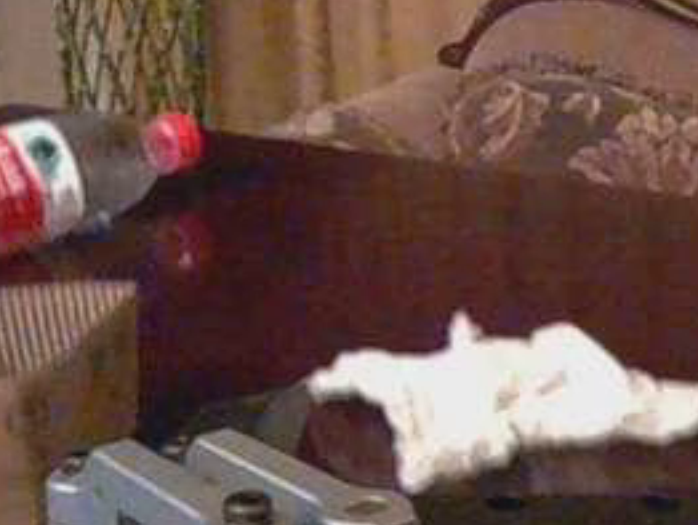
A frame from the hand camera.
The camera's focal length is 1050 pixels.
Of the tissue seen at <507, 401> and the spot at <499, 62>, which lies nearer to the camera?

the tissue seen at <507, 401>

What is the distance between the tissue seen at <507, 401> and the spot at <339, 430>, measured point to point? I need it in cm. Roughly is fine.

roughly 6 cm

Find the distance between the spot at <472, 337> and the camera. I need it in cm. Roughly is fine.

roughly 40 cm

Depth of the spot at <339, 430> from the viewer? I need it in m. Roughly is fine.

roughly 0.38 m

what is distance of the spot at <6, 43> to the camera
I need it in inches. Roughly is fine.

roughly 116 in

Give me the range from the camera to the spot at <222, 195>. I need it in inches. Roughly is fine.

roughly 25 in

